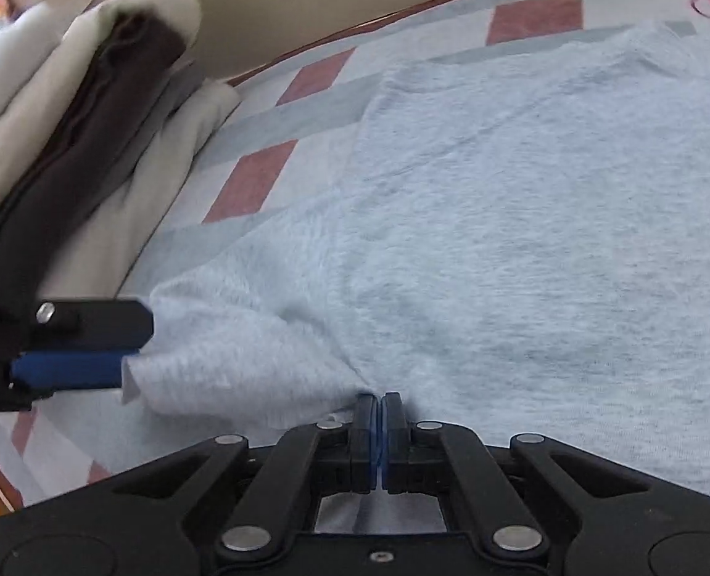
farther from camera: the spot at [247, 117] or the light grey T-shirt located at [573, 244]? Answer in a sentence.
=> Of the spot at [247, 117] and the light grey T-shirt located at [573, 244], the more distant from the viewpoint is the spot at [247, 117].
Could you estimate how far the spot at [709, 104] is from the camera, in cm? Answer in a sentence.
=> The estimated depth of the spot at [709, 104] from the camera is 14.0 cm.
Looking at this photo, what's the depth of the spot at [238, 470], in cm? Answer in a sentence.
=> The camera sees the spot at [238, 470] at a depth of 8.3 cm.
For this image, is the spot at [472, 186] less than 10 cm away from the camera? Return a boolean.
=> False
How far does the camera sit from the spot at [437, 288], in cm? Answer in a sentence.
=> The camera is separated from the spot at [437, 288] by 16.9 cm.
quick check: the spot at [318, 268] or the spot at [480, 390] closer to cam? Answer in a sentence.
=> Of the two, the spot at [318, 268] and the spot at [480, 390], the one nearest the camera is the spot at [480, 390].
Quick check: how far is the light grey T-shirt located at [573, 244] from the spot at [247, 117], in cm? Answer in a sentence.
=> The spot at [247, 117] lies at a distance from the light grey T-shirt located at [573, 244] of about 34.4 cm.
